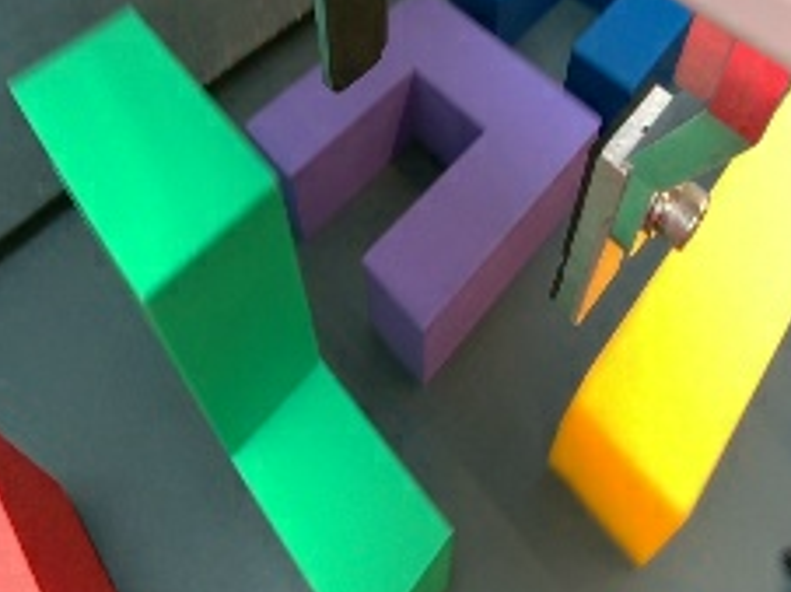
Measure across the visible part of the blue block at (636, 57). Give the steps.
Physical size ≈ 3.7 cm
Opposite edges: (595, 21), (663, 81)
Size in pixels = √((663 - 595)² + (81 - 21)²) = 91 px
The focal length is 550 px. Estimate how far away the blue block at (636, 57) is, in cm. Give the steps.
Distance = focal length × physical size / size in pixels = 550 × 3.7 / 91 = 22.4 cm
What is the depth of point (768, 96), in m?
0.088
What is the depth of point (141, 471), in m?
0.184
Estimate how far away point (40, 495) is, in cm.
15.1
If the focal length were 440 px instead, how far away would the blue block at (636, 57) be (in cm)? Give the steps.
Distance = focal length × physical size / size in pixels = 440 × 3.7 / 91 = 17.9 cm
